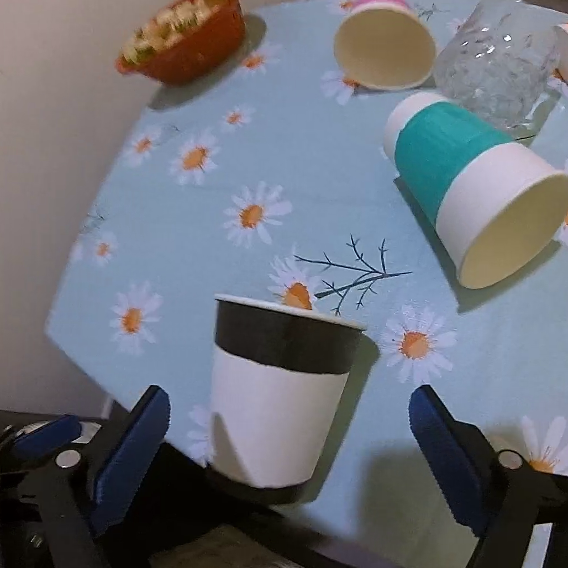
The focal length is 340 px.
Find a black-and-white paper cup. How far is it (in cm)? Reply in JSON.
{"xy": [282, 362], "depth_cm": 13.1}
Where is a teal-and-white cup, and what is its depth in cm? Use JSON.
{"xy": [494, 199], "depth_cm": 10.6}
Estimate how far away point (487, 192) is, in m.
0.11
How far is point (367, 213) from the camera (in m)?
0.20
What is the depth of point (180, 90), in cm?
34.7
